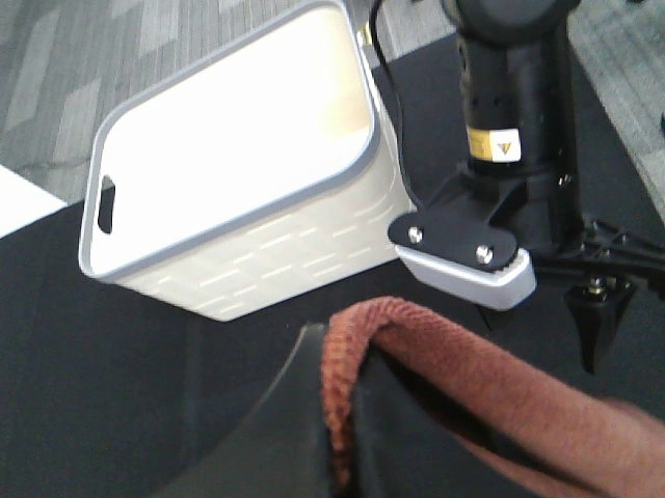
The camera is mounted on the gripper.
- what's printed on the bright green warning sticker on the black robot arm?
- the warning sticker is actually yellow and white, not bright green, and it has a small warning triangle on it.
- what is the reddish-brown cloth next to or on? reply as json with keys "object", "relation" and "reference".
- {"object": "reddish-brown cloth", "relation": "in", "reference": "dark gripper jaws"}
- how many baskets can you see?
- just one
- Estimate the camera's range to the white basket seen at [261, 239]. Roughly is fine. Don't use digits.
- Fifty-three centimetres.
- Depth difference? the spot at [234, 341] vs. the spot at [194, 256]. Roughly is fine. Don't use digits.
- Fourteen centimetres.
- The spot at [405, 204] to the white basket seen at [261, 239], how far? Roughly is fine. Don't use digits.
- Sixteen centimetres.
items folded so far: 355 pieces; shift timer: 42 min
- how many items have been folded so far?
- 355 pieces have been folded so far.
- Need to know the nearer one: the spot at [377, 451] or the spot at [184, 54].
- The spot at [377, 451].
